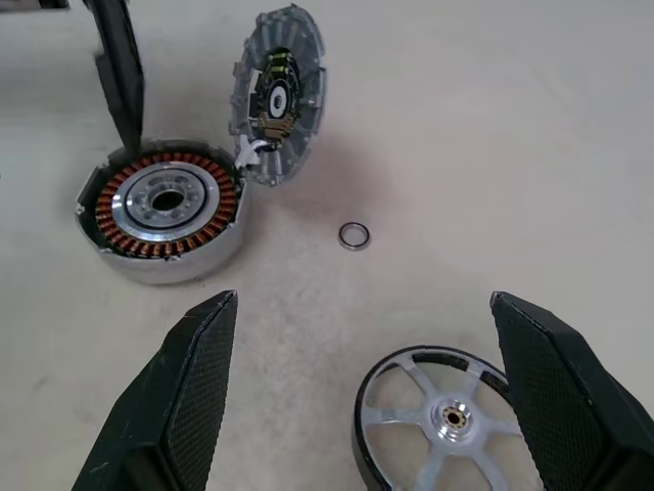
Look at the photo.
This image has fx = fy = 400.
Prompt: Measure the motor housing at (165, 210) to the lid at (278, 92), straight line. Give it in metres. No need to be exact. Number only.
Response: 0.09

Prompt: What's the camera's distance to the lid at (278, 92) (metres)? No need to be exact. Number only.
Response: 0.21

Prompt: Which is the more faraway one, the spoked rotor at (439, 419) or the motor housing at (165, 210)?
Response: motor housing

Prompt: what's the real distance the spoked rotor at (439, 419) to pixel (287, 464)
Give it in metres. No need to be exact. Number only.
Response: 0.07

